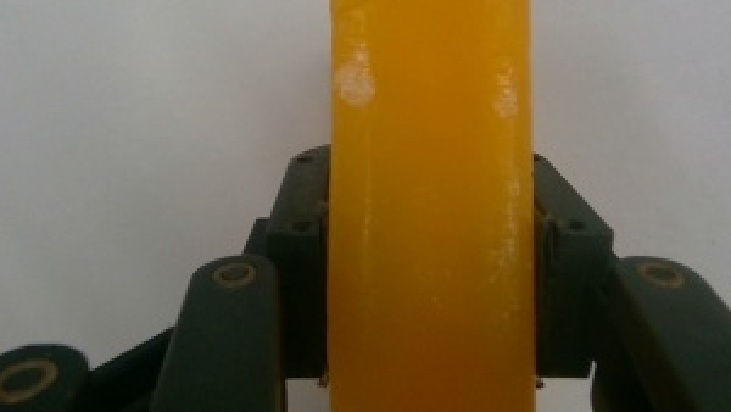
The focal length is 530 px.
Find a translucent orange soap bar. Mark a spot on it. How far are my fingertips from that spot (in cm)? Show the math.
Where the fingertips would meet: at (411, 189), depth ≈ 11.2 cm
Translucent orange soap bar: at (430, 242), depth ≈ 7.5 cm
Ahead = object depth − fingertip depth = 7.5 − 11.2 = -3.7 cm
Right of the fingertips ≈ 0.0 cm
Down from the fingertips ≈ 0.5 cm
Total distance = √(ahead² + right² + down²) = √((-3.7)² + 0.0² + 0.5²) = 3.7 cm
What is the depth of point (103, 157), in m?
0.157
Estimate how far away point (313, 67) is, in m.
0.161
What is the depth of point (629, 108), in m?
0.160
